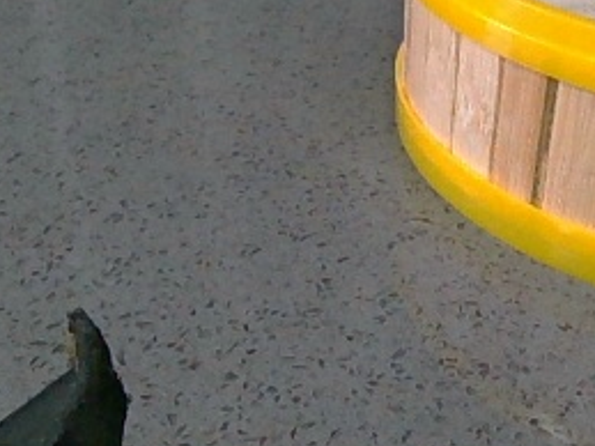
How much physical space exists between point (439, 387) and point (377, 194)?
0.079 m

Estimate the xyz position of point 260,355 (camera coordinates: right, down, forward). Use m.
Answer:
(-0.008, 0.030, 0.211)

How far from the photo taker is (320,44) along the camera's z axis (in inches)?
14.03

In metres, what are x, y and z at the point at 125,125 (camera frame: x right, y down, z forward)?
(-0.054, -0.032, 0.304)

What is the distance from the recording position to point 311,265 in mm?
238

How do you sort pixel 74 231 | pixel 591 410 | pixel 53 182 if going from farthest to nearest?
pixel 53 182 → pixel 74 231 → pixel 591 410

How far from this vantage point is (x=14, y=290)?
0.233m

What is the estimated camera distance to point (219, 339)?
0.707 ft

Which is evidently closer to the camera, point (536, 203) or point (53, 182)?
point (536, 203)

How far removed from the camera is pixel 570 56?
0.200 m

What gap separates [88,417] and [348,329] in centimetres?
12.9

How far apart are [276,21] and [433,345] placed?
20.3 cm

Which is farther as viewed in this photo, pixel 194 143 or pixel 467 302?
pixel 194 143

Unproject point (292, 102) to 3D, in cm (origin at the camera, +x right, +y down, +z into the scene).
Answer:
(-0.1, -4.1, 31.6)

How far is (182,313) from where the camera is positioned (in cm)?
22.4

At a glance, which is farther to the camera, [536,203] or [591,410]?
[536,203]

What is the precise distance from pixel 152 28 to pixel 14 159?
106mm

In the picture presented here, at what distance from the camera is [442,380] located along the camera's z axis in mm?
202

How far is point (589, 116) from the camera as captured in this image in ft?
0.671

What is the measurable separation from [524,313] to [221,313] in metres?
0.073

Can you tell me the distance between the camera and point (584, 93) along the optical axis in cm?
20.2

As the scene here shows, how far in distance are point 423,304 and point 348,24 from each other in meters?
0.181

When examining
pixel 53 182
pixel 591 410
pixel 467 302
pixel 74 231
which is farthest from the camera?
pixel 53 182
